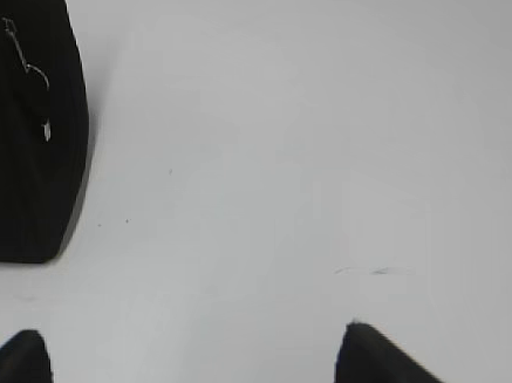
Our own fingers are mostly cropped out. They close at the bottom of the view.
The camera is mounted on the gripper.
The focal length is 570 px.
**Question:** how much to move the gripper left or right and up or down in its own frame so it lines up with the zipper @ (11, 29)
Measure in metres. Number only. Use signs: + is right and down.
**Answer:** (-0.092, -0.055)

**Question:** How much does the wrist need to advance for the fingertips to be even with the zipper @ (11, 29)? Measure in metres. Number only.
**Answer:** 0.224

